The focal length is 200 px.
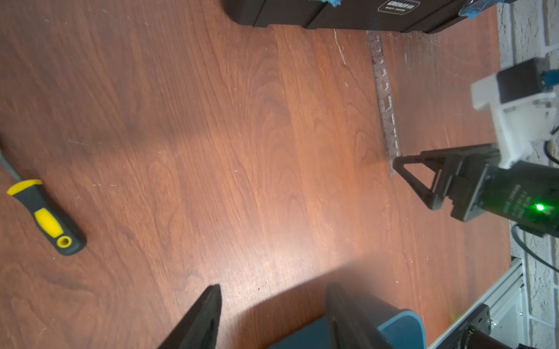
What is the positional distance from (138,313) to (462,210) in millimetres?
337

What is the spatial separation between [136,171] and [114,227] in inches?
2.02

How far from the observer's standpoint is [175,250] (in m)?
0.20

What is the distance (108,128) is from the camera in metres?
0.18

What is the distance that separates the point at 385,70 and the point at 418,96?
87 millimetres

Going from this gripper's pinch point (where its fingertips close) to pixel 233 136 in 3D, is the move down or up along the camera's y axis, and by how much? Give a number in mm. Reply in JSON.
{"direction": "up", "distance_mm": 93}

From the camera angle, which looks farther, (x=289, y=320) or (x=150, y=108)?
(x=289, y=320)

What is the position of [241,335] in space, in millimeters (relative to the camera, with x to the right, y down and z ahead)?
(-40, 174, 228)

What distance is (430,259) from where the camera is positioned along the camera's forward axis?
1.223 ft

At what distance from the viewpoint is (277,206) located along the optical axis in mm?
243

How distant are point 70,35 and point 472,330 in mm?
760

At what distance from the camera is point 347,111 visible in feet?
0.93

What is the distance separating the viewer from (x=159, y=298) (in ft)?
0.64

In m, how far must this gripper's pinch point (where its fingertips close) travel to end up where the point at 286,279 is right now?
0.17

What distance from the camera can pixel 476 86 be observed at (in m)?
0.20

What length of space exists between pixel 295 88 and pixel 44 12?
0.23 m

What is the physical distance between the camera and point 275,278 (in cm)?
24.4

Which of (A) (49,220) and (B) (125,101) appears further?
(B) (125,101)

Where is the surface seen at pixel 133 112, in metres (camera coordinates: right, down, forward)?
(-0.133, -0.056, 0.183)

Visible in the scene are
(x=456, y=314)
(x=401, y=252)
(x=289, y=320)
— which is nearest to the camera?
(x=289, y=320)

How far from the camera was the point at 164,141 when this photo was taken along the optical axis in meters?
0.19

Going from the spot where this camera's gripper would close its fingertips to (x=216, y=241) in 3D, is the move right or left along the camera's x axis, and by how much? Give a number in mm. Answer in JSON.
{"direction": "left", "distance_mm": 66}

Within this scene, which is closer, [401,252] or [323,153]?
[323,153]

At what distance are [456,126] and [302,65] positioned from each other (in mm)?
363

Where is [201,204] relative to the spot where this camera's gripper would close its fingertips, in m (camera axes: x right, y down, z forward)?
(-0.080, -0.023, 0.112)

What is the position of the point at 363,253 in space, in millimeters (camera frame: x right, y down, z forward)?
(134, 111, 302)

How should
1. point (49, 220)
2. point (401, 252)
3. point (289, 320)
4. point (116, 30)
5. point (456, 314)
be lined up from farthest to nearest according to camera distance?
point (456, 314), point (401, 252), point (289, 320), point (116, 30), point (49, 220)
